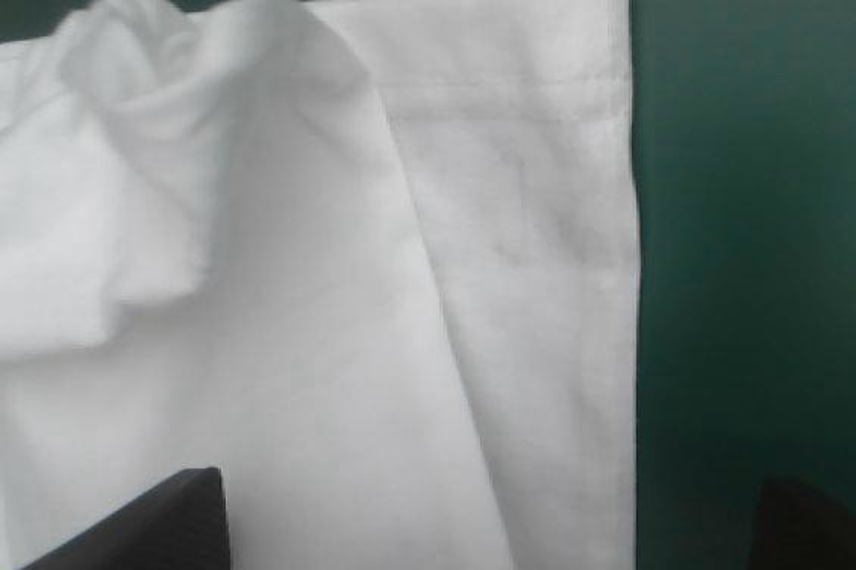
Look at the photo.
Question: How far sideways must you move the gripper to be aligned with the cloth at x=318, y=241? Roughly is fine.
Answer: 3 centimetres left.

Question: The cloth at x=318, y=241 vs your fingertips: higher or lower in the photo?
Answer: Higher.

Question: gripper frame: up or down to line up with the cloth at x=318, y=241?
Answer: Up.

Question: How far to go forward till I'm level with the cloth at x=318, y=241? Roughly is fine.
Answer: 4 centimetres.

